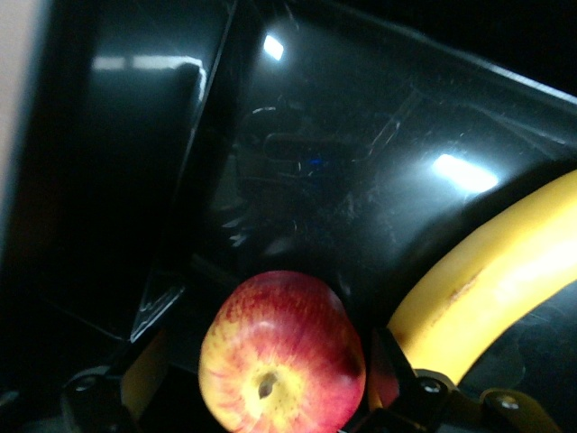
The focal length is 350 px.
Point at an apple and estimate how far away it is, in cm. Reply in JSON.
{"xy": [282, 353], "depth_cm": 13.0}
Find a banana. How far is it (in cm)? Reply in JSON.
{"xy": [497, 288], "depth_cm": 14.8}
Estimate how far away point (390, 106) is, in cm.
16.8
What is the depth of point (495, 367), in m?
0.186
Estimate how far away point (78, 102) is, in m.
0.105
